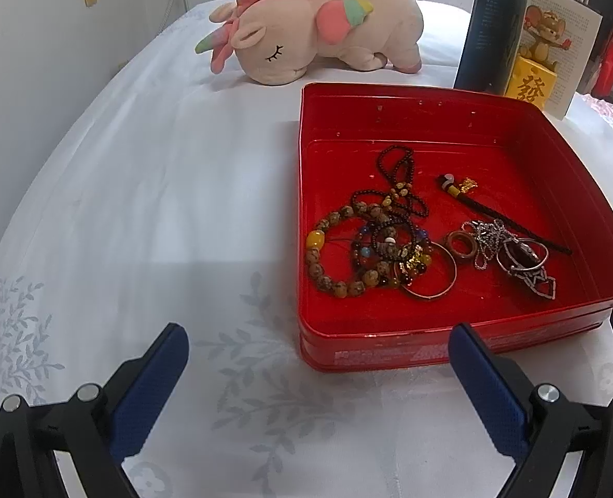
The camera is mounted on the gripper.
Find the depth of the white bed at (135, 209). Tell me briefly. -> About 27.2 cm from the camera.
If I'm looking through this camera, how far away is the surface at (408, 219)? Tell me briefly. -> About 23.4 cm from the camera.
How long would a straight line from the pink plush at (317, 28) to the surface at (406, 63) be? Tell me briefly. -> Straight line: 15.8 cm.
